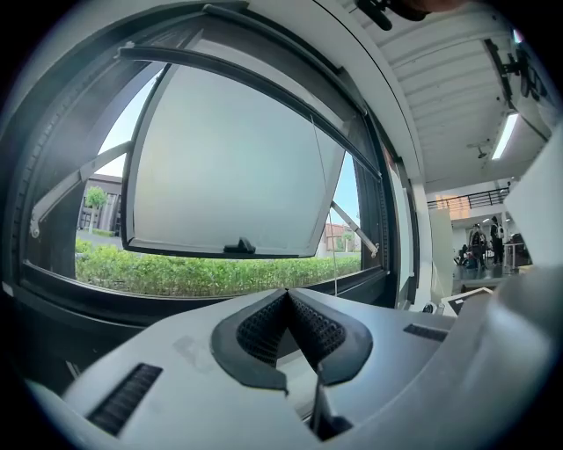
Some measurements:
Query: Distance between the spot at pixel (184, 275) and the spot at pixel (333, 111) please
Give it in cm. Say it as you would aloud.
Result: One hundred forty-one centimetres.
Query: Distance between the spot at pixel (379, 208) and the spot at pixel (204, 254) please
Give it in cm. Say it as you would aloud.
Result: Sixty-seven centimetres.
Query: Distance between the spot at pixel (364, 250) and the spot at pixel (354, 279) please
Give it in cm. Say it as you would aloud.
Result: Twenty-nine centimetres.
